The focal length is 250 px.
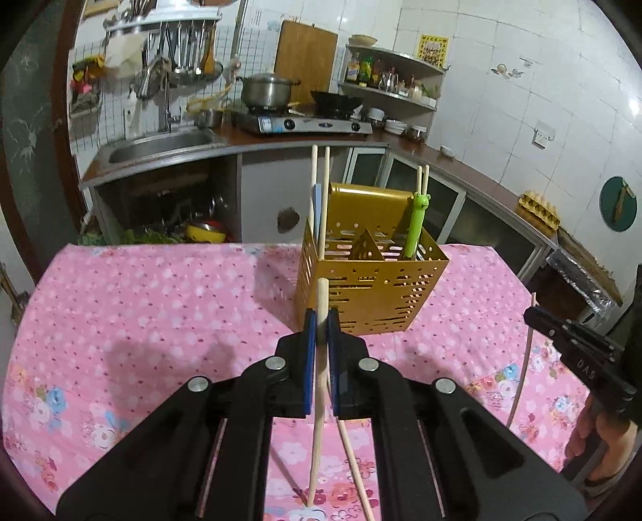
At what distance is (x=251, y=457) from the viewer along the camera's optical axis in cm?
3.8

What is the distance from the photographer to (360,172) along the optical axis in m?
1.343

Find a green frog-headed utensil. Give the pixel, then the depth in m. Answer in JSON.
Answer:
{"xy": [416, 225], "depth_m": 0.282}

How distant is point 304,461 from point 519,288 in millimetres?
571

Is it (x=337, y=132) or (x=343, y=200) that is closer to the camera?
(x=343, y=200)

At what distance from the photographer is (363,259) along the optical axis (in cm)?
30.5

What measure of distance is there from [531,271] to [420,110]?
1404 mm

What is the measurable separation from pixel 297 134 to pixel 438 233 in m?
0.907

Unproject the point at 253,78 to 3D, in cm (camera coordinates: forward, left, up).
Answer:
(88.0, 30.2, 79.7)

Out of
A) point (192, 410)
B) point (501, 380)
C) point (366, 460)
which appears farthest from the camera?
point (501, 380)

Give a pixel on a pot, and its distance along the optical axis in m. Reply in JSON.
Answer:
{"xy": [267, 90], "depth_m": 0.923}

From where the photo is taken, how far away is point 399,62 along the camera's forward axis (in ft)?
4.346

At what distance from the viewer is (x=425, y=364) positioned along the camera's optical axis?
11.13 inches

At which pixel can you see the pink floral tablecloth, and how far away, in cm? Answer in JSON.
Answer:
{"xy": [141, 305], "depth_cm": 27.0}

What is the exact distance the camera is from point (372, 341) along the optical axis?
303 mm

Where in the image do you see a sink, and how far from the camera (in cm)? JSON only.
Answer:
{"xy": [161, 142], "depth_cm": 81.8}

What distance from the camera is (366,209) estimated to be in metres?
0.275

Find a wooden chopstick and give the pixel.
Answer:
[317,401]

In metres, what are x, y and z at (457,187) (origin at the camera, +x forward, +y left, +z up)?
(1.084, -0.690, 0.345)

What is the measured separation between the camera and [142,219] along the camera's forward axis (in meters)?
1.020

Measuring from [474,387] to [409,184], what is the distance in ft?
4.198

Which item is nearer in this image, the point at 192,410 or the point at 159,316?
the point at 192,410

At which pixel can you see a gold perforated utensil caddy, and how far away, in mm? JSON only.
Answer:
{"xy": [371, 289], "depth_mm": 251}
